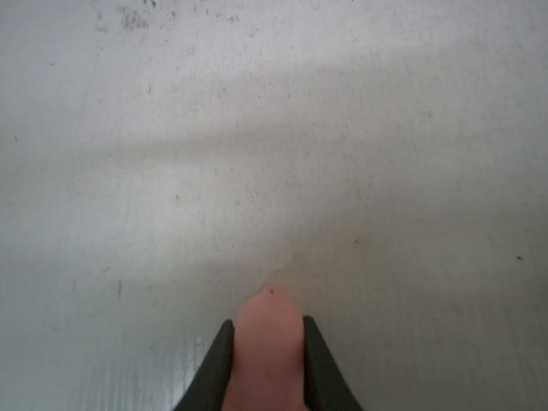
please estimate depth for the point at column 224, row 209
Use inches. Number only.
4.6
Give me the depth of the bare worktop located at column 249, row 141. Use inches. Number only.
4.9
Is it the point at column 326, row 351 or the point at column 144, row 355 that's farther from the camera?
point at column 144, row 355
What's the spatial distance between the bare worktop located at column 249, row 141 and the point at column 326, row 351 (inches)? Number only.
3.8
The point at column 224, row 209 is how far from the point at column 144, row 355 (inches)? Number only.
2.9
I want to know how far the point at column 524, row 192 is from the camera. Use inches. Number only.
4.1
Estimate the distance between the camera and the point at column 184, row 188. Use inches. Number only.
4.8
